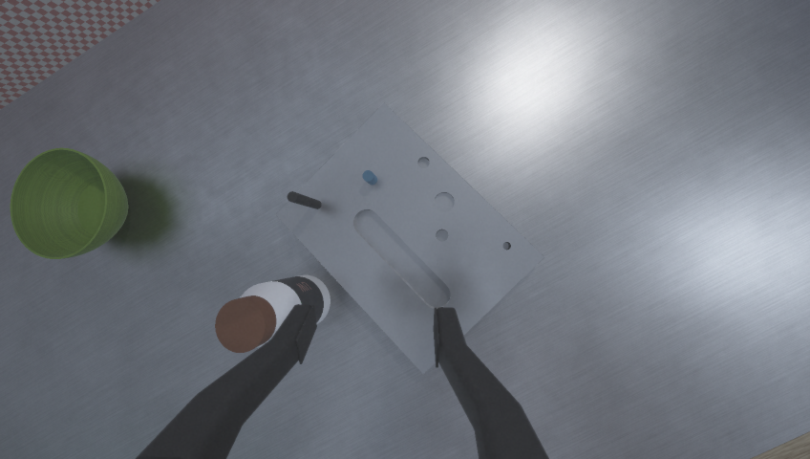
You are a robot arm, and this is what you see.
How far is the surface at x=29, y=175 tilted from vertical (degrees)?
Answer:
9
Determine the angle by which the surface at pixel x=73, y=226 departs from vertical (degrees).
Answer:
41
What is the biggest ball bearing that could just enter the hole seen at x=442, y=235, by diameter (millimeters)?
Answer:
9
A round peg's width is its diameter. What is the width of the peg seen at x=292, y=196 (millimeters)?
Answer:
7
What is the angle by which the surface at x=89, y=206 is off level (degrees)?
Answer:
0
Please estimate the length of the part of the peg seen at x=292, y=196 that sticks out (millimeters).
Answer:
43
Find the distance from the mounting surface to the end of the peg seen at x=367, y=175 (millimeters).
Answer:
14
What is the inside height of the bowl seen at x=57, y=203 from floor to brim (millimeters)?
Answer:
35
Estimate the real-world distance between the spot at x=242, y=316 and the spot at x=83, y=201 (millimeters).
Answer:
240
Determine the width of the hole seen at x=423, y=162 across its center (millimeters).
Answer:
9
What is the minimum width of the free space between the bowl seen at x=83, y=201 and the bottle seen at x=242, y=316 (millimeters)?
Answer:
139
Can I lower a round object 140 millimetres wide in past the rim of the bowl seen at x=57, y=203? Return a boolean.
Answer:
false
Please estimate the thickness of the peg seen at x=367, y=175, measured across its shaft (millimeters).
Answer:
8
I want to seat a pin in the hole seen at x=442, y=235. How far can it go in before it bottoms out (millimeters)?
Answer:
9
